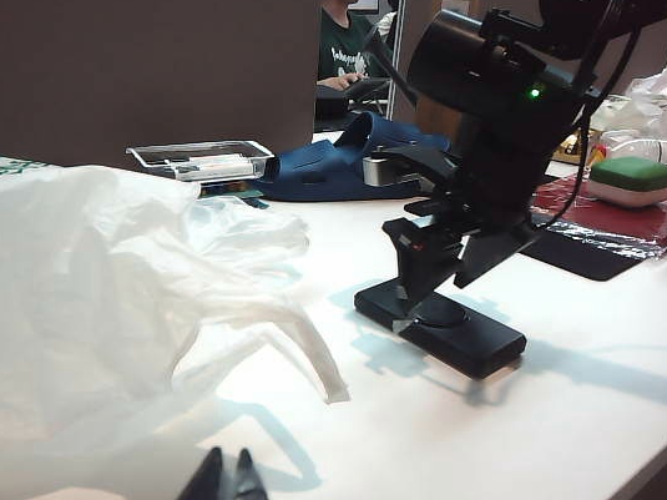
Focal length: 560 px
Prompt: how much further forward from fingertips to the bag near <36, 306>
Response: 18.6 cm

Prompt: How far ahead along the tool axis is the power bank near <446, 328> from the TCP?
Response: 31.9 cm

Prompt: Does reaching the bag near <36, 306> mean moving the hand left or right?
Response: Left

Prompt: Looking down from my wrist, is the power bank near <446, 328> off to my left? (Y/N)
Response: N

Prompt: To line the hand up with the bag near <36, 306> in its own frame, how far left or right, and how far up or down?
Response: Left: 12.6 cm, then down: 9.9 cm

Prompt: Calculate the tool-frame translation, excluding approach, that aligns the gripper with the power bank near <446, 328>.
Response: Right: 14.3 cm, then down: 21.4 cm

